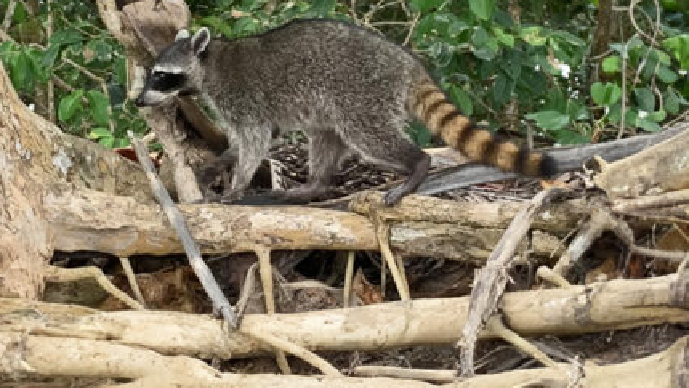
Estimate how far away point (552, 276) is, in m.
3.656
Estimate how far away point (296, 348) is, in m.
3.680
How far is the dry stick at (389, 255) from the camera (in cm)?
413.7
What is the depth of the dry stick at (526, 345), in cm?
356.6
